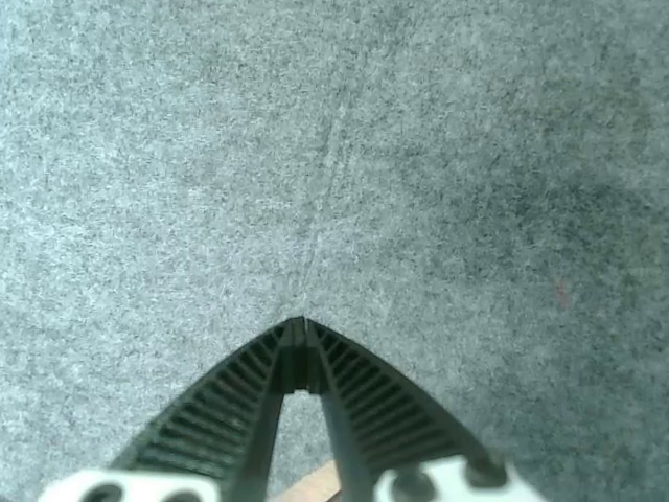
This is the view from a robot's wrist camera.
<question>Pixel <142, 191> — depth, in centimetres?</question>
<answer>Approximately 24.5 centimetres.</answer>
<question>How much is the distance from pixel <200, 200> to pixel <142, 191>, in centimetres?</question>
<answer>Approximately 3.1 centimetres.</answer>
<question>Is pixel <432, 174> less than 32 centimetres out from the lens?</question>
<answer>Yes.</answer>
